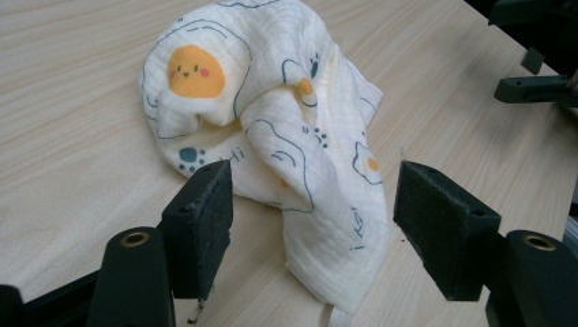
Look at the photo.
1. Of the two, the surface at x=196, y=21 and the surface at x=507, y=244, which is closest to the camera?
The surface at x=507, y=244
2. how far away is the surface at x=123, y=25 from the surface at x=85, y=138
9.0 centimeters
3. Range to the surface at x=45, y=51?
17.4 centimeters
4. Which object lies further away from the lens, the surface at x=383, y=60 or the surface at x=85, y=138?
The surface at x=383, y=60
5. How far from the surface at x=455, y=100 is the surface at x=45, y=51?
31.2 centimeters
